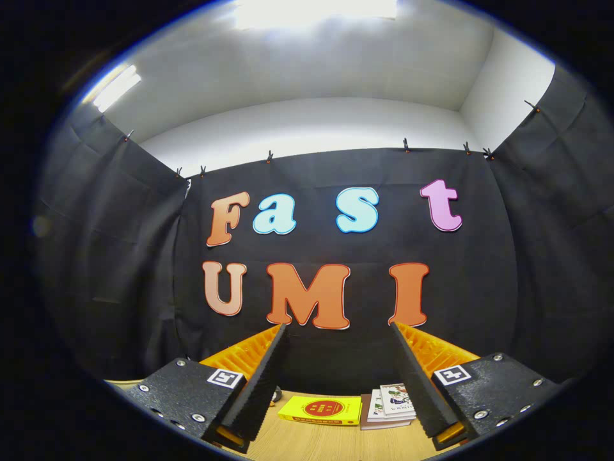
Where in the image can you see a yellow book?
(320, 410)

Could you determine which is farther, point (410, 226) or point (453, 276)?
point (410, 226)

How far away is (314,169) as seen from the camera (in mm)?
1111

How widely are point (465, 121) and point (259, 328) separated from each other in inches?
110.85

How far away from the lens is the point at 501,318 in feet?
1.765

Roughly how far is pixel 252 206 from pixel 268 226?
19.6 centimetres

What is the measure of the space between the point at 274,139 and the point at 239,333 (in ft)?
5.423

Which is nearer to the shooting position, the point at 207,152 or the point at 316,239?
the point at 316,239

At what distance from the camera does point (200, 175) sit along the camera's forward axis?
146.2cm

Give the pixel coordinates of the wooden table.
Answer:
[331, 442]

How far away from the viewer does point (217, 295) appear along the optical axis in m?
1.012

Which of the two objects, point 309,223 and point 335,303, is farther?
point 309,223

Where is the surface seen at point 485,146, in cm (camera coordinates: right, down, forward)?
(166.3, -98.3, 130.8)

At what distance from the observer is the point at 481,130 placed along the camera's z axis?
1318 mm

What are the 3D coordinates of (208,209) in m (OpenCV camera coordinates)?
(-0.651, -0.163, 1.265)

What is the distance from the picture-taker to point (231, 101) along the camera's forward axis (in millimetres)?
1885

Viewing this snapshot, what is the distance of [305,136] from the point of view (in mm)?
1607

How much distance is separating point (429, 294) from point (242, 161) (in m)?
1.657

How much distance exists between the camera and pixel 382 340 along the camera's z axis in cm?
68.4
